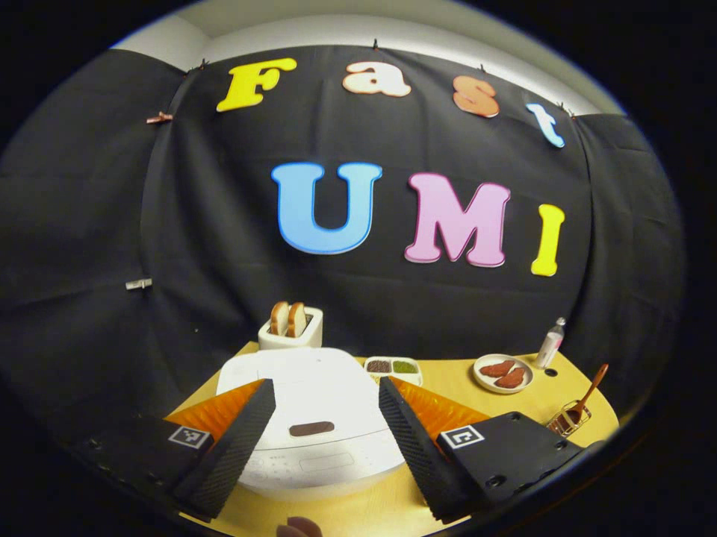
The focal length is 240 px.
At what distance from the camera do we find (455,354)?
2.431 ft

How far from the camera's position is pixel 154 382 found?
22.25 inches

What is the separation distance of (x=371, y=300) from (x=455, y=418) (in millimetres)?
642

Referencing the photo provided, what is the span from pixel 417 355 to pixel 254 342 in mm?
571

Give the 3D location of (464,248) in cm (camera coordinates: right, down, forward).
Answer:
(33.0, -7.0, 68.9)

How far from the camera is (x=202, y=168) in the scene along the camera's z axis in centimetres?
62.3

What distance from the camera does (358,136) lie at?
2.094 ft

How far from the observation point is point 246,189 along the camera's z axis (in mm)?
664

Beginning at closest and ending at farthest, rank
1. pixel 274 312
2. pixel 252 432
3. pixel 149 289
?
1. pixel 252 432
2. pixel 274 312
3. pixel 149 289

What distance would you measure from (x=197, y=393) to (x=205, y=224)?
599 mm

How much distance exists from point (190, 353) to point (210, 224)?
0.59 meters

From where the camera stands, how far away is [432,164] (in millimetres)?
649

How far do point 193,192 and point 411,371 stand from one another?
37.19 inches

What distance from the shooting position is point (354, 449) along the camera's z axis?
19.2cm

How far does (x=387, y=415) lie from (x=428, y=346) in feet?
2.25

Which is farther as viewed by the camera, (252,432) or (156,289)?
(156,289)

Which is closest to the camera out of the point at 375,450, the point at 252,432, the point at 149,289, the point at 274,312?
the point at 252,432

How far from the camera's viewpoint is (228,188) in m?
0.66

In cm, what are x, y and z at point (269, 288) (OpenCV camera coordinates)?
(-28.5, 7.2, 72.4)

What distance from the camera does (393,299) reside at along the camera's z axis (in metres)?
0.72

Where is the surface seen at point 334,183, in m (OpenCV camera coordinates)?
(-0.065, -0.290, 0.668)

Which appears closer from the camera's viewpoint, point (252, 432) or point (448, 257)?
point (252, 432)
